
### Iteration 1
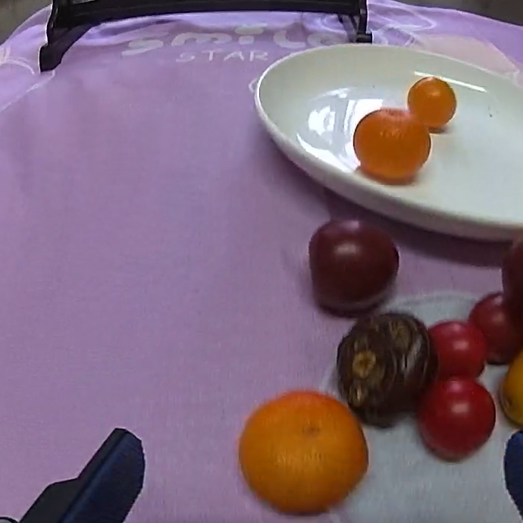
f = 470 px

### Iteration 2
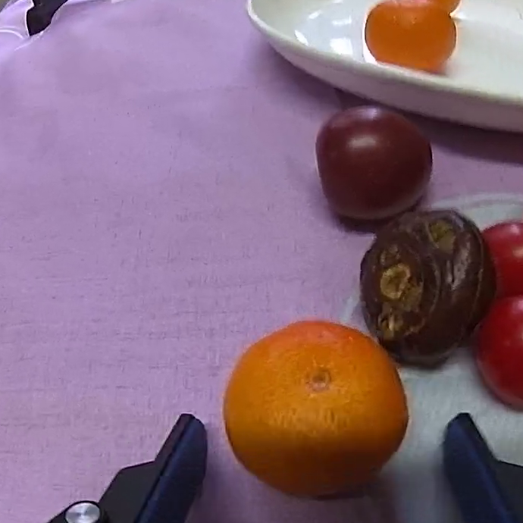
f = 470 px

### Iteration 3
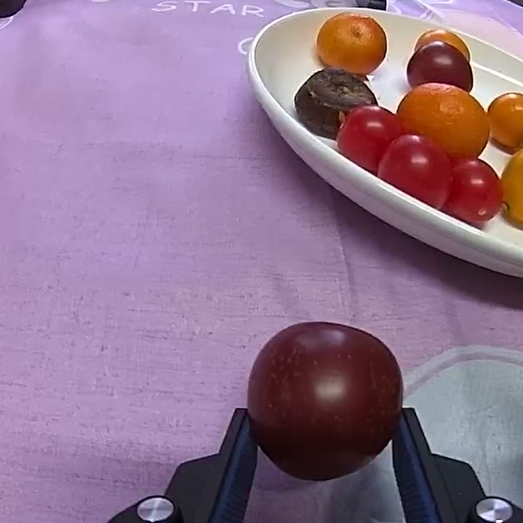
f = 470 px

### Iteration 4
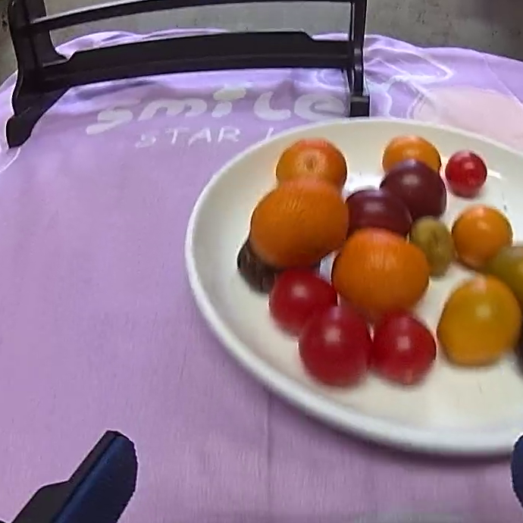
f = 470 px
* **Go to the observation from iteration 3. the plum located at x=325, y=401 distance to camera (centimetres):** 9.9
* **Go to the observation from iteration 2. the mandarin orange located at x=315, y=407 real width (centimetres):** 4.2
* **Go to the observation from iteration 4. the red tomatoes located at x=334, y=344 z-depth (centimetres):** 18.3
